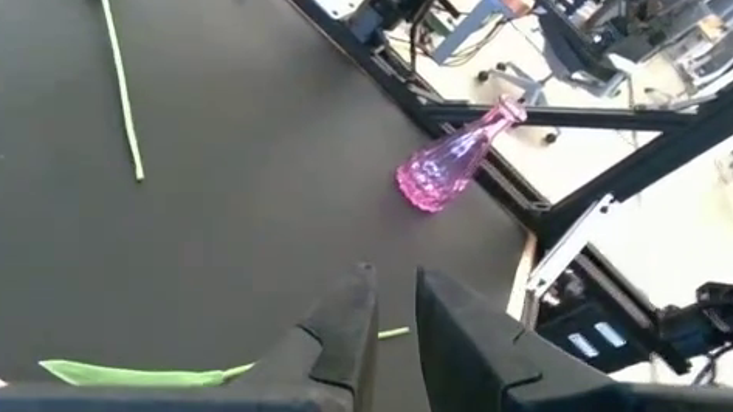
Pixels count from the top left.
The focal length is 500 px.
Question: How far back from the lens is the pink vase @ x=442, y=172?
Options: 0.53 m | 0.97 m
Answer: 0.53 m

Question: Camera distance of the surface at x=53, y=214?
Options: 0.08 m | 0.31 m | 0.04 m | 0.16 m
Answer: 0.31 m

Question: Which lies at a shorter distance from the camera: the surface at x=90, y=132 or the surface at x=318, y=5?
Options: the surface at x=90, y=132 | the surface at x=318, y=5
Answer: the surface at x=90, y=132

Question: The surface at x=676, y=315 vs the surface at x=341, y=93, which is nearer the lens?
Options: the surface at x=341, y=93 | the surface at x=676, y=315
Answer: the surface at x=341, y=93

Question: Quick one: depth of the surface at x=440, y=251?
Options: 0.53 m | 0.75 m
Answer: 0.53 m

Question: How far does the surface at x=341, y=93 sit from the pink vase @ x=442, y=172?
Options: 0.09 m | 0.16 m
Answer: 0.16 m

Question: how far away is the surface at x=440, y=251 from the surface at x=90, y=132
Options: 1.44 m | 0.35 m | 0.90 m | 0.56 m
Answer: 0.35 m

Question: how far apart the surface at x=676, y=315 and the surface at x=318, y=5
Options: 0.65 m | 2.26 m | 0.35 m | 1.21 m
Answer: 0.65 m

